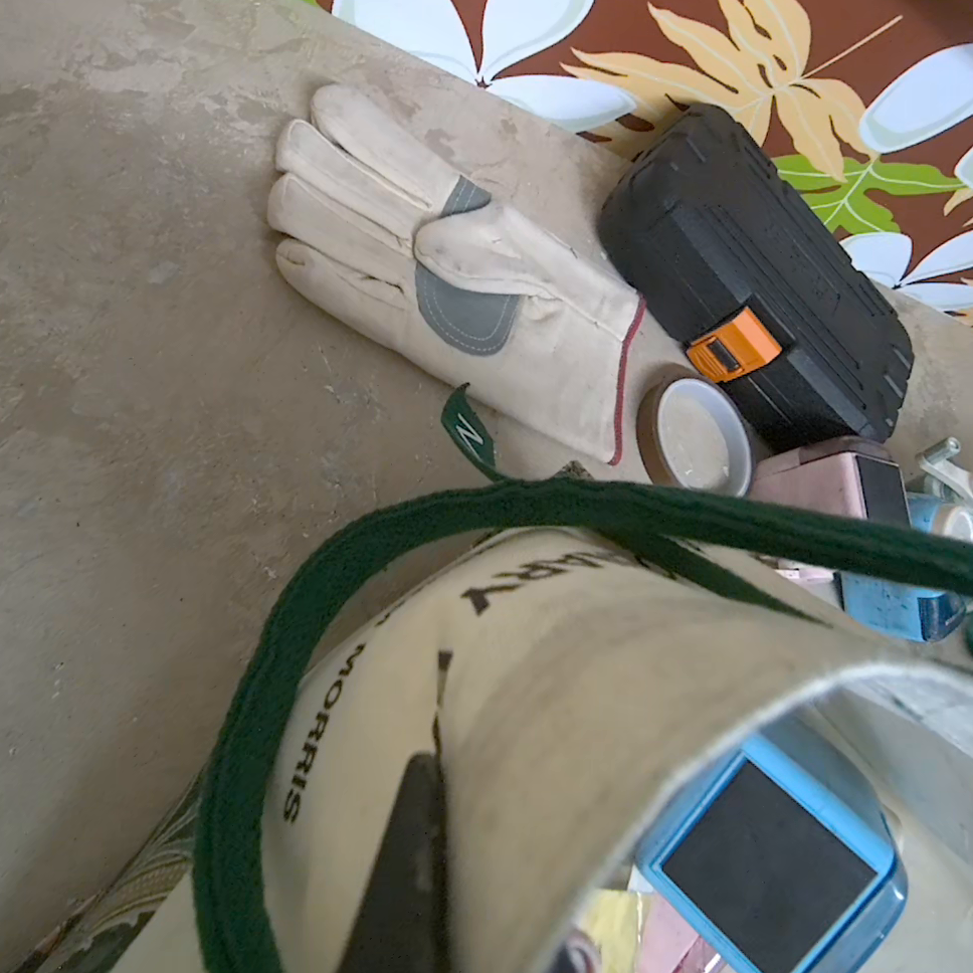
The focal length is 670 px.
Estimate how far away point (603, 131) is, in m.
0.529
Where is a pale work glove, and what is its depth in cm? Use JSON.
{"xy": [430, 264], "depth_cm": 38.5}
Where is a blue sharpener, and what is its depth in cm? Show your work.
Position in the image: (769, 854)
Opposite edges: (708, 941), (869, 784)
Size in the image = √((869 - 708)² + (941 - 784)²) = 225 px
Physical size ≈ 6.4 cm
Depth = focal length × physical size / size in the image = 670 × 6.4 / 225 = 19.1 cm
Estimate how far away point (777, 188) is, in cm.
48.6
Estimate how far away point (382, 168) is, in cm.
38.8
